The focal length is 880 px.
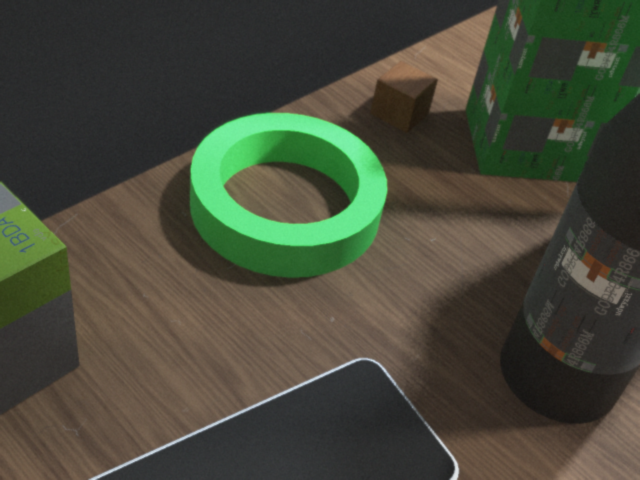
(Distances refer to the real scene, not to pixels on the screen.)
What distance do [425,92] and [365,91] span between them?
5.1 centimetres

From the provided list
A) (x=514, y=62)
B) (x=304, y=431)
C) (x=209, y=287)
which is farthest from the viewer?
(x=514, y=62)

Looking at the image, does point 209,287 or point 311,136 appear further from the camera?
point 311,136

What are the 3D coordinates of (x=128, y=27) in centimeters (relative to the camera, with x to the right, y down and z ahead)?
(-39.4, -43.7, 181.9)

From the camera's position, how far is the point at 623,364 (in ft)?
1.26

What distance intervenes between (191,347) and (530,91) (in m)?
0.23

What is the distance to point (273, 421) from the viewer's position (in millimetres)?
388

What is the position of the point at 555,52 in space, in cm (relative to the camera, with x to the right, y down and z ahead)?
(12.6, -10.0, 47.4)

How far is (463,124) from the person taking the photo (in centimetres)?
57.0

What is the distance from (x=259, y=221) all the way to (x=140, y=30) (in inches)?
57.84

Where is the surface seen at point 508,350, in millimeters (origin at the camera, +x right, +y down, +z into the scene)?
(91, 53, 426)

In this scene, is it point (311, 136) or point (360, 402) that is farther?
point (311, 136)

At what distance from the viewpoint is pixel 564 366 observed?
39.2 cm

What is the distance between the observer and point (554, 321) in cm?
38.3

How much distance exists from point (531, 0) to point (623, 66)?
6.5 centimetres

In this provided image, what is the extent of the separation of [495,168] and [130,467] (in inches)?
11.19

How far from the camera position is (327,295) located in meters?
0.45

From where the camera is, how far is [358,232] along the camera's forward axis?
1.493 ft

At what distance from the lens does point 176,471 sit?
36.5 centimetres

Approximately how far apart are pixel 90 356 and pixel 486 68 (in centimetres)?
29.1

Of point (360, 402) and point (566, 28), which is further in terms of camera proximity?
point (566, 28)

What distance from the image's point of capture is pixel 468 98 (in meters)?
0.57

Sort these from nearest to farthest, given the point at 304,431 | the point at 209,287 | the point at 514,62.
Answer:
the point at 304,431, the point at 209,287, the point at 514,62
